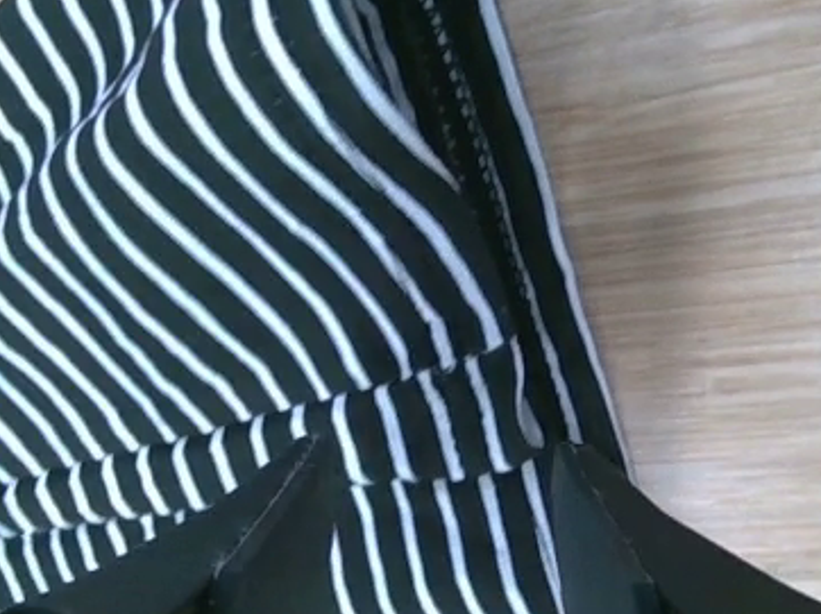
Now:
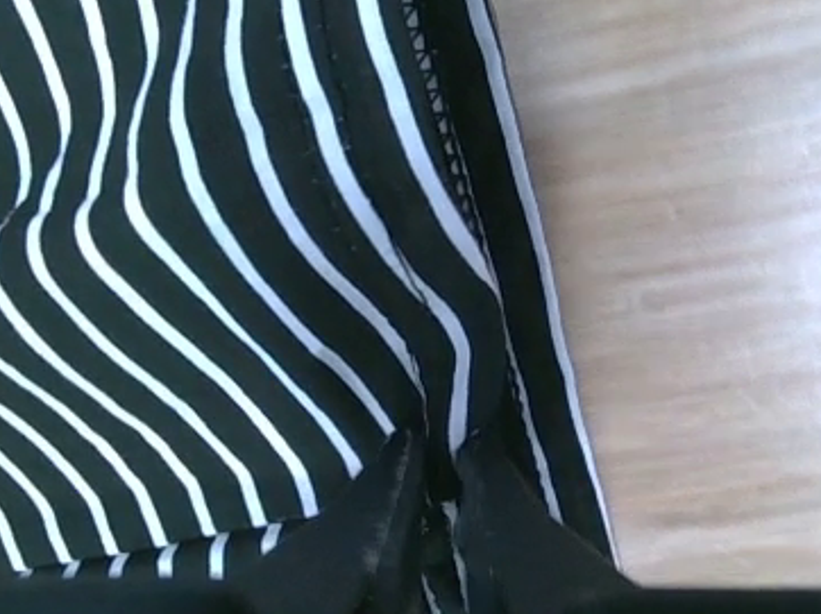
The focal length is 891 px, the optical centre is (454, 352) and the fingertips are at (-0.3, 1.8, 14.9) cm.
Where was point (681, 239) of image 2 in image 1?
[750, 337]
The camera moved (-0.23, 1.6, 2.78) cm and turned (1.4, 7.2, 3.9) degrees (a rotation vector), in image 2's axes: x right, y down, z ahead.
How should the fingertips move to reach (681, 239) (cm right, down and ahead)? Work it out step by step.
In image 1: (750, 337)
Lens distortion: small
Without the rotation = (750, 337) rotated by (-1.4, -7.2, -3.9) degrees = (629, 343)
Disparity in y = 343 - 239 = 104 px
Pixels from centre = 343 - 352 = -9 px
Depth = (focal length × move down - pixels from centre × move ahead) / disparity = (891 × 1.6 - (-9) × 2.78) / 104 = (1425.6 - (-25.02)) / 104 = 1450.62 / 104 = 13.9 cm
Right of the camera = (x - centre x) × depth / focal length = (681 - 454) × 13.9 / 891 = 3.5 cm
Down from the camera = (y - centre y) × depth / focal length = (239 - 352) × 13.9 / 891 = -1.8 cm
Offset = (right, down, depth) - fingertips = (3.5, -1.8, 13.9) - (-0.3, 1.8, 14.9) = (3.8, -3.6, -1.0) cm
Between the fingers? no
